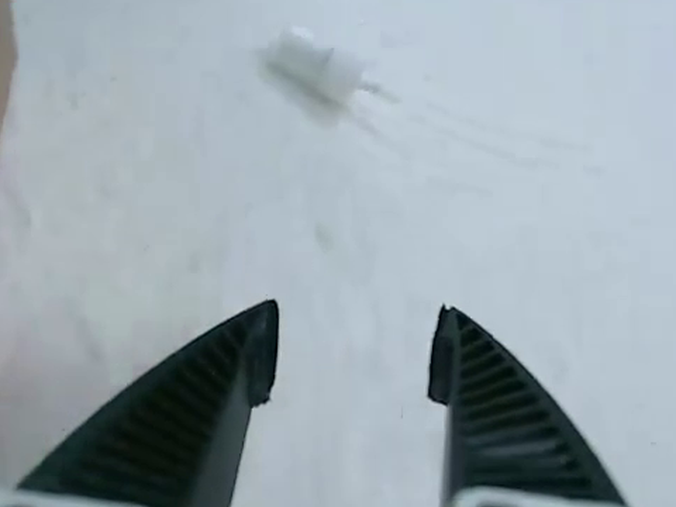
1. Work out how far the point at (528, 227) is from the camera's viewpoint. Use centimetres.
27.9
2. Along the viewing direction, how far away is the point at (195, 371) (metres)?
0.111
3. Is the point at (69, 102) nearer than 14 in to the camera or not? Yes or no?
yes
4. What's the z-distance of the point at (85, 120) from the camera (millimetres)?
243
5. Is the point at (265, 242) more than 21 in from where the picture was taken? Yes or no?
no
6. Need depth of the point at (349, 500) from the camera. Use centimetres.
19.9
